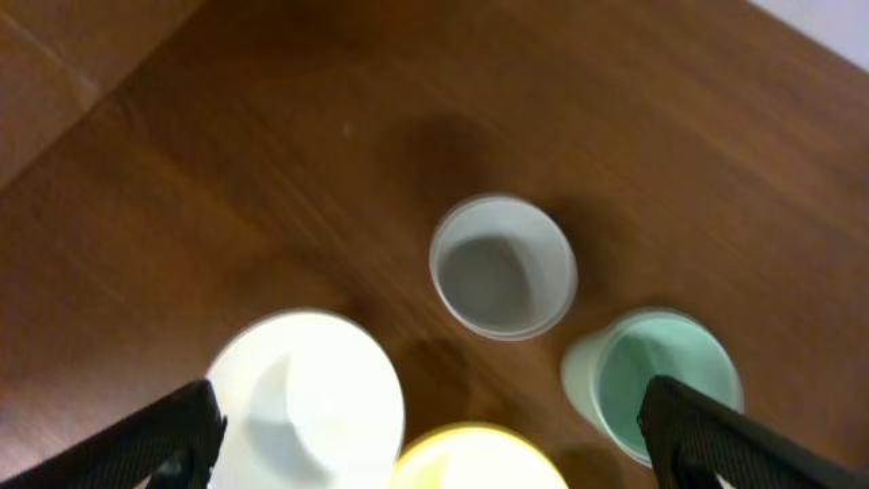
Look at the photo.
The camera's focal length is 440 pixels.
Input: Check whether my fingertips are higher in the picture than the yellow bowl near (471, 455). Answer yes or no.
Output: Yes.
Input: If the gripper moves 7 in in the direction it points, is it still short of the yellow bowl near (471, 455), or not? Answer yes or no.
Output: no
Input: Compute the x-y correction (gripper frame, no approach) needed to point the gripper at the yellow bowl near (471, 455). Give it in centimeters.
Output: Move 2.4 cm to the right and 17.6 cm down.
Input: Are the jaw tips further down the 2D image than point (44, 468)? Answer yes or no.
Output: No.
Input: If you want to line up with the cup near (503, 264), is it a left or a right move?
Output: Looks like right.
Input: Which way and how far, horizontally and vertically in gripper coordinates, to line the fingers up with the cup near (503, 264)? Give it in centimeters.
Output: To line the gripper up with the cup near (503, 264) in its own frame, it should move 5.0 cm to the right and 8.3 cm down.
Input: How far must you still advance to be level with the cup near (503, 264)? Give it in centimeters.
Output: 21.6 cm in the pointing direction.
